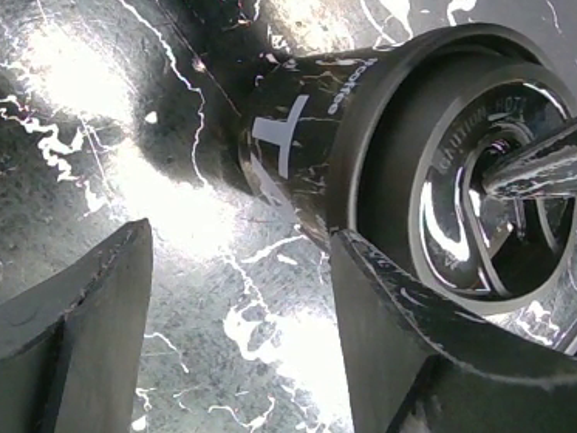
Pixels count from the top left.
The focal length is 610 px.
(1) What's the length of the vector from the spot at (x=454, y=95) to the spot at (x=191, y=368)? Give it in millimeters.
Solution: They're about 165 millimeters apart.
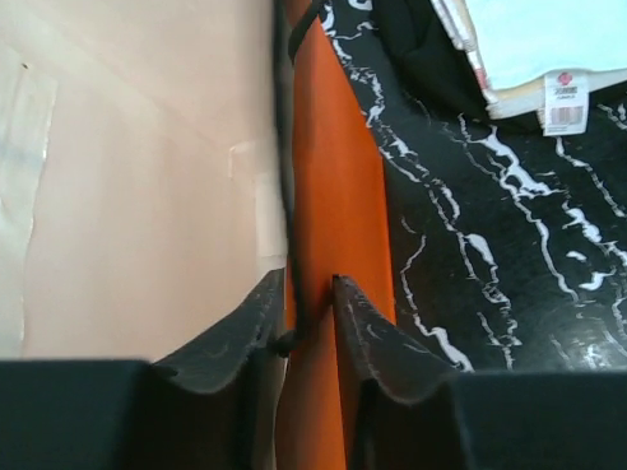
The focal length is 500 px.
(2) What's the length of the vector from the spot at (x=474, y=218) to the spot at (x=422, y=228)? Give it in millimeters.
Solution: They're about 39 millimeters apart.
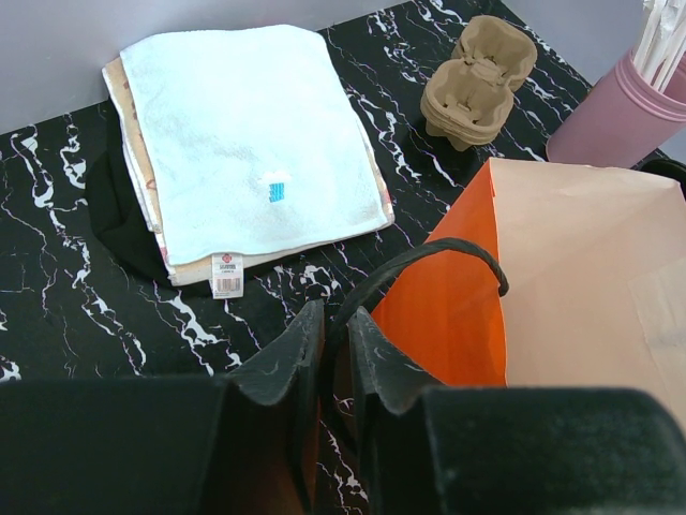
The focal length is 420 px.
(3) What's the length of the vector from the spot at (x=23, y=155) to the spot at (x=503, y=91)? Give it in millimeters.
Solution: They're about 570 millimeters apart.
